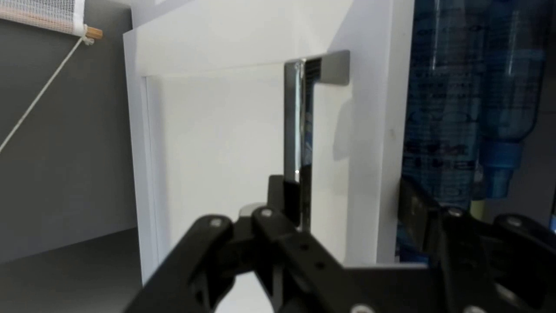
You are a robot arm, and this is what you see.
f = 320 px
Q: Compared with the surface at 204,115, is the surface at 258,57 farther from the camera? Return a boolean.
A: False
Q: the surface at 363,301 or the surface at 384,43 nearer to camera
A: surface at 363,301
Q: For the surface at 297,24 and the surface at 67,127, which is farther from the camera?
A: surface at 67,127
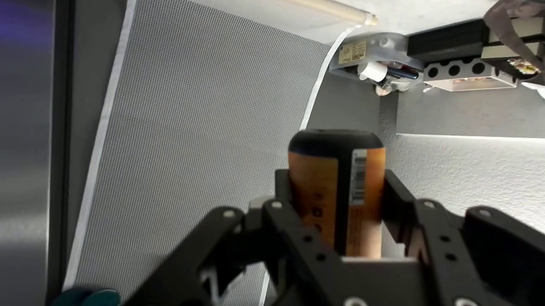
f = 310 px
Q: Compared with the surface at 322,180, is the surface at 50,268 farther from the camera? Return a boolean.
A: True
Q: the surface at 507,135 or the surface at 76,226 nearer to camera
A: surface at 76,226
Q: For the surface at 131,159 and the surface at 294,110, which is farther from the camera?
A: surface at 294,110
